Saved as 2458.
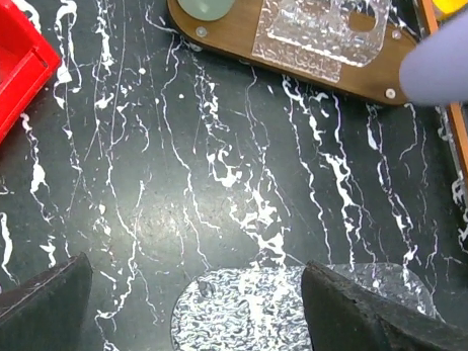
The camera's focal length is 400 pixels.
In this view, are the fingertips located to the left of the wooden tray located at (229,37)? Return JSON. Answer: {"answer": true}
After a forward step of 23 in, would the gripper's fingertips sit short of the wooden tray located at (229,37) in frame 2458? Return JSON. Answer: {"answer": false}
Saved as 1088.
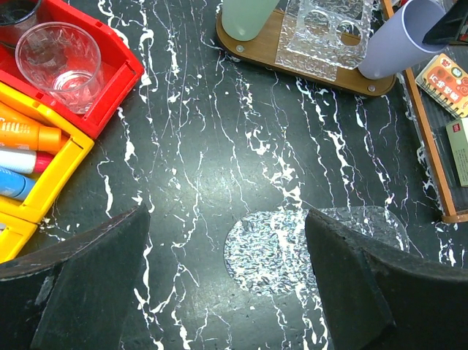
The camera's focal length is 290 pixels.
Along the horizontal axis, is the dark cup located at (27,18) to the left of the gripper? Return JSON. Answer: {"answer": true}
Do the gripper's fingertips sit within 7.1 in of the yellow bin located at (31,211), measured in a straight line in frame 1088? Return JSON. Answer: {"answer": false}
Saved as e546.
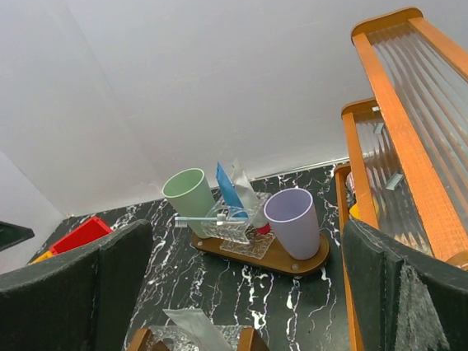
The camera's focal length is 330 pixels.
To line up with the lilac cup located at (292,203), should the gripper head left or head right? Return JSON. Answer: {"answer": "right"}
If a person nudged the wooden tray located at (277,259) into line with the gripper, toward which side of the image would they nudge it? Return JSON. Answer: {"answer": "left"}
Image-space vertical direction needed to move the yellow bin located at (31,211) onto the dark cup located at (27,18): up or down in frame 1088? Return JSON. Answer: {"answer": "up"}
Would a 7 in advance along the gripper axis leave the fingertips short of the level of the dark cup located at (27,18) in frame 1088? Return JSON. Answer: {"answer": true}
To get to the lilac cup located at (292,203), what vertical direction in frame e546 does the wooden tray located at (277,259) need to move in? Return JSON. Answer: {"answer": "up"}
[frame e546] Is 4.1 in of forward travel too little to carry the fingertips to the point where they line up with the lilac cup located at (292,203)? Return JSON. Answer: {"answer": true}
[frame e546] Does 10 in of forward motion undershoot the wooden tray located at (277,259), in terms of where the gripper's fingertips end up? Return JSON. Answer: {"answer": false}
